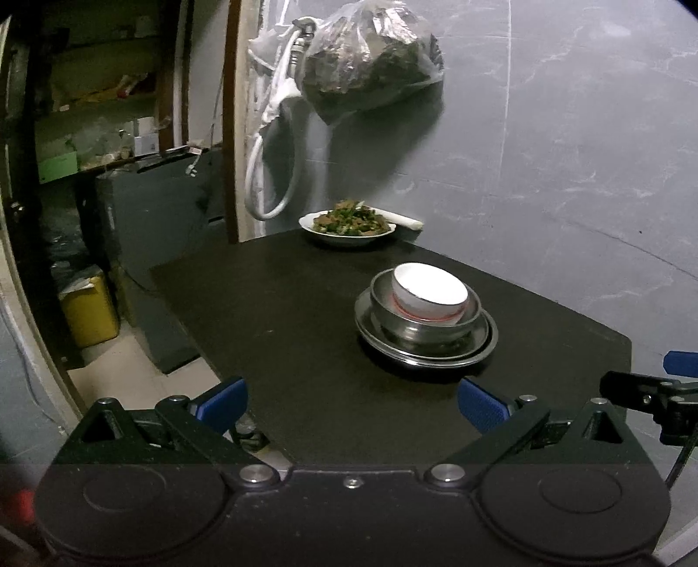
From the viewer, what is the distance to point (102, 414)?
6.8 centimetres

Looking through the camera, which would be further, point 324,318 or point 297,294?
point 297,294

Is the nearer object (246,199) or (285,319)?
(285,319)

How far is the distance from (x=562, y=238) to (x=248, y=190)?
678 millimetres

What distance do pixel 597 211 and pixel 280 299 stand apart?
51.0cm

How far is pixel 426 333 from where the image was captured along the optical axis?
31.6 cm

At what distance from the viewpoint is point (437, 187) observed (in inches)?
23.66

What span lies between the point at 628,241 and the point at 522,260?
8.02 inches

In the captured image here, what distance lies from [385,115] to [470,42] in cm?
25.2

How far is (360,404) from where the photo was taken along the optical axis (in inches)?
11.36

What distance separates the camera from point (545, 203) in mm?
458

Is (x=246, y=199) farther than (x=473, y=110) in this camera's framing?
Yes

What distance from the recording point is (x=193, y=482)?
0.157 feet

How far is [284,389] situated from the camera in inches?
11.76

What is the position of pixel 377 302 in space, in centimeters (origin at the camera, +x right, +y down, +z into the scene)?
(2.3, 0.7, 33.7)

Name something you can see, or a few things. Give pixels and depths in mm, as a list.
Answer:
- looped white hose (271, 175): 872 mm
- yellow container (90, 310): 1275 mm
- white bowl (430, 295): 330 mm
- black bench (284, 305): 435 mm

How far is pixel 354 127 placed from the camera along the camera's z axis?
27.27 inches

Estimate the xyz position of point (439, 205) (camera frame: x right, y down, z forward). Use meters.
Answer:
(0.169, -0.180, 0.612)
